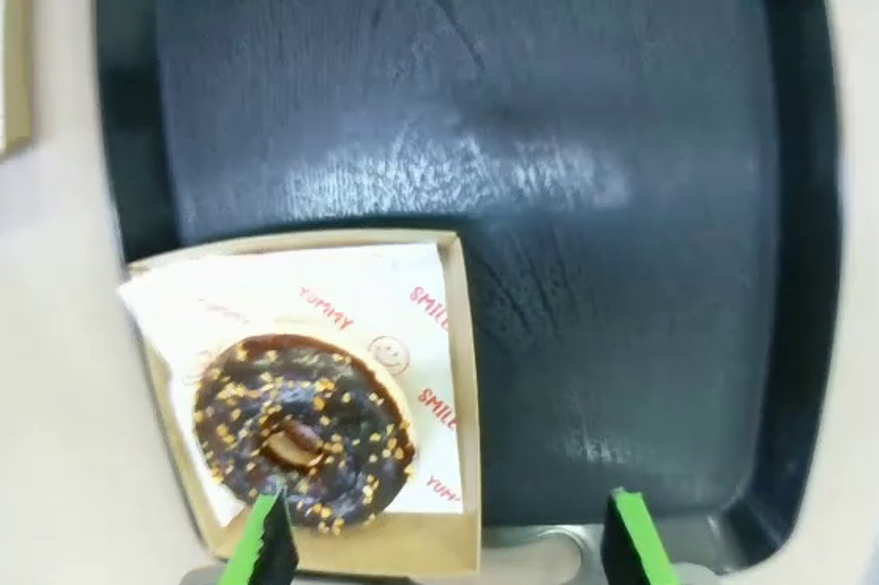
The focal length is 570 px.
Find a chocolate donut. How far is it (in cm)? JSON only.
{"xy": [300, 415], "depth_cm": 21.4}
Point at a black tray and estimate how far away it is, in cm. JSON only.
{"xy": [616, 123], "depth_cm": 19.6}
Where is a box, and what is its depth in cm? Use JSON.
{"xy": [401, 543], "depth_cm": 23.7}
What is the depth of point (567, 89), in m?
0.194
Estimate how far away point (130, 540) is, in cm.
30.8
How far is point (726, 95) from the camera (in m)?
0.186
